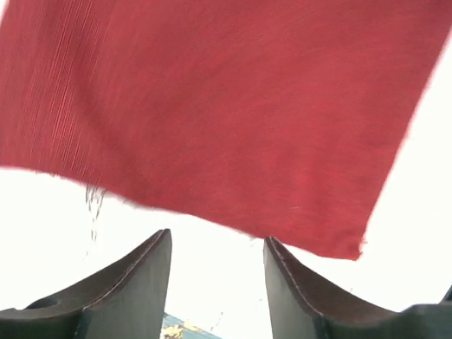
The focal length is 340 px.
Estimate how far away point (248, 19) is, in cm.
20.5
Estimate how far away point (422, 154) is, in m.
0.270
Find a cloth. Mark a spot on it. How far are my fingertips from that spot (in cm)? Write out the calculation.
Where the fingertips would meet: pixel (215, 244), depth ~ 14.9 cm
Cloth: pixel (249, 111), depth ~ 21.7 cm
Ahead = object depth - fingertip depth = 21.7 - 14.9 = 6.8 cm
Right of the fingertips ~ 1.9 cm
Down from the fingertips ~ -7.6 cm
Straight-line distance = sqrt(ahead**2 + right**2 + down**2) = sqrt(6.8**2 + 1.9**2 + (-7.6)**2) = 10.4 cm
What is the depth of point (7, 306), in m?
0.202
